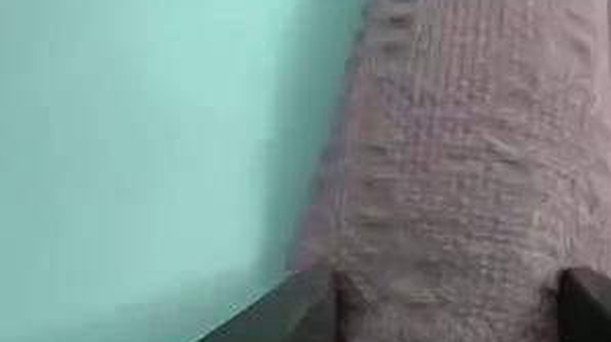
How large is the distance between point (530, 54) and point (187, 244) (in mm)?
75

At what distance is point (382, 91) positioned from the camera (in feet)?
0.403

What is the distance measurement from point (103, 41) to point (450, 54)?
2.65 inches

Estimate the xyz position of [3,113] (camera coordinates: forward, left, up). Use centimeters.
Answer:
(12.2, 5.2, 1.0)

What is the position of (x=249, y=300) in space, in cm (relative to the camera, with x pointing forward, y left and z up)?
(13.7, 1.1, -2.6)

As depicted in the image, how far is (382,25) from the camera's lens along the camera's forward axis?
0.425ft

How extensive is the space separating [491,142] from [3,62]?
87mm

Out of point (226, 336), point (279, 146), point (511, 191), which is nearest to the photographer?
point (226, 336)

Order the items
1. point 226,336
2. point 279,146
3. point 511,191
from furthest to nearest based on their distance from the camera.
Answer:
point 279,146 > point 511,191 > point 226,336

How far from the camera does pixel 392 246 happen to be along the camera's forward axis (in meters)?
0.111

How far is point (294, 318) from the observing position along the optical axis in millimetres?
83

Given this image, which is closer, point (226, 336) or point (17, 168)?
point (226, 336)

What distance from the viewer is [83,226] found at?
0.124 metres

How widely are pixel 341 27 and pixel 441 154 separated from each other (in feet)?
0.226

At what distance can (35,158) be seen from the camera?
0.123 meters

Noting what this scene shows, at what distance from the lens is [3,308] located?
11.4 cm

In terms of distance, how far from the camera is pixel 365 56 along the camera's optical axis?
12.9 centimetres

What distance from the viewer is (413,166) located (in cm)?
11.5

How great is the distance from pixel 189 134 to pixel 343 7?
2.35 inches

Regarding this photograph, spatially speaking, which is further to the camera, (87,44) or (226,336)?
(87,44)

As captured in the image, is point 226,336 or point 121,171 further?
point 121,171

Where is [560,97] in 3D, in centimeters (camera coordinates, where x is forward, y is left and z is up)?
(11.8, -4.7, 1.4)

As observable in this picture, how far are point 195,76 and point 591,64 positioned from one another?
8.1cm
